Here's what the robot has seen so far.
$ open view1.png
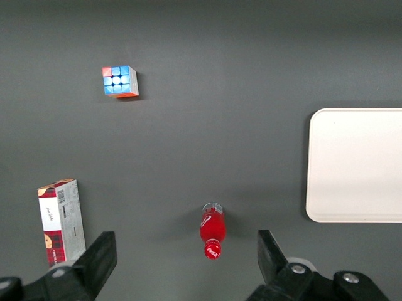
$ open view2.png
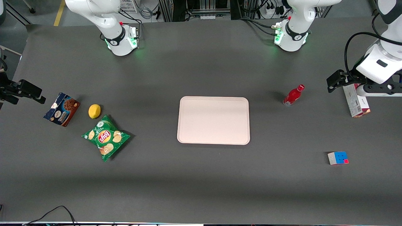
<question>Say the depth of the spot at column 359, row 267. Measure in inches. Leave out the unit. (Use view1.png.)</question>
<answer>23.2</answer>
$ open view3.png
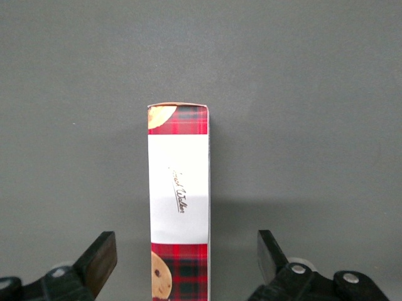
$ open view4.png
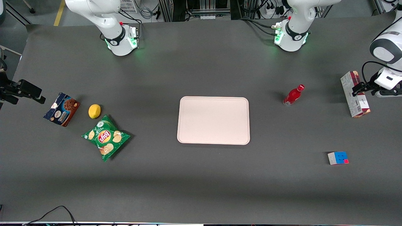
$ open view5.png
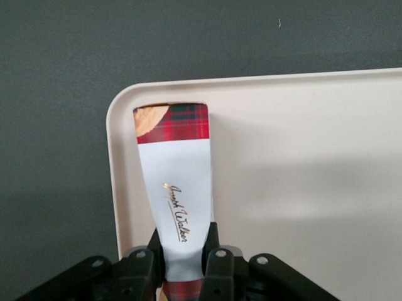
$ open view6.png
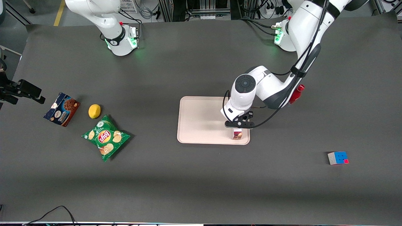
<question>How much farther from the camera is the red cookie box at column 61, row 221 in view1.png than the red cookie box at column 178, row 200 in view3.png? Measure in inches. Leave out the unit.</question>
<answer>13.9</answer>
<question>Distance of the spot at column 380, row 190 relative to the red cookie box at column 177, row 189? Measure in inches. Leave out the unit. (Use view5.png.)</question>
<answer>7.6</answer>
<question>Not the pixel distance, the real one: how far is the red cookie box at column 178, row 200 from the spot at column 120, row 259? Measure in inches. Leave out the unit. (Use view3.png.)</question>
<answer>5.4</answer>
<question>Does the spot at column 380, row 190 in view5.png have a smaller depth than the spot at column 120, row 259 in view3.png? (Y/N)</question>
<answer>Y</answer>
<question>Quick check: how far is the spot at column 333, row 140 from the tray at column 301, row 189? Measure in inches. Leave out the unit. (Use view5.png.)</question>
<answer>2.0</answer>
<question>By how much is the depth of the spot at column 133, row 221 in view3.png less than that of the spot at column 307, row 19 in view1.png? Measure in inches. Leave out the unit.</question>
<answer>10.8</answer>
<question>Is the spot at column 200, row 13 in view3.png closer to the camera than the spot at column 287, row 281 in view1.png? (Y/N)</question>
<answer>N</answer>
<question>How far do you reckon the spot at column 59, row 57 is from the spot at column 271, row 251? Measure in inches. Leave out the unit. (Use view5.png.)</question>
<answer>10.3</answer>
